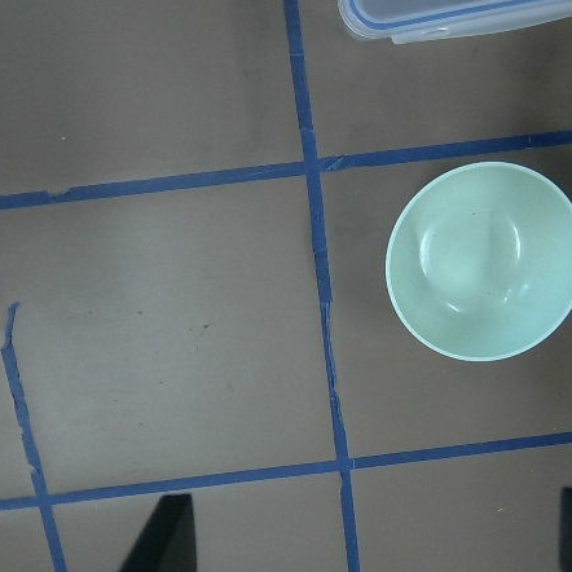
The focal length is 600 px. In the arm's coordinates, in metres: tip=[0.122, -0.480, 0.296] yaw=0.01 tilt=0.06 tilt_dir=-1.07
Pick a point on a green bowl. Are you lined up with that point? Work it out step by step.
Green bowl: pixel (485, 251)
Spot straight below the gripper: (333, 298)
Error right in the picture ≈ 0.114 m
Error up in the picture ≈ 0.033 m
Picture right, in the arm's axes = (cos(yaw), sin(yaw)) = (cos(0.01), sin(0.01)) = (1.000, 0.010)
Picture up, in the arm's axes = (-sin(yaw), cos(yaw)) = (-0.010, 1.000)
Move = error right × picture right + error up × picture up = 0.114 × (1.000, 0.010) + 0.033 × (-0.010, 1.000) = (0.114, 0.034) m
New position = tip + move = (0.122, -0.480) + (0.114, 0.034) = (0.236, -0.446) m
Length of the move = √(0.114² + 0.034²) = 0.119 m
Lined up (within 0.02 m)? 0.119 ≥ 0.02, so no
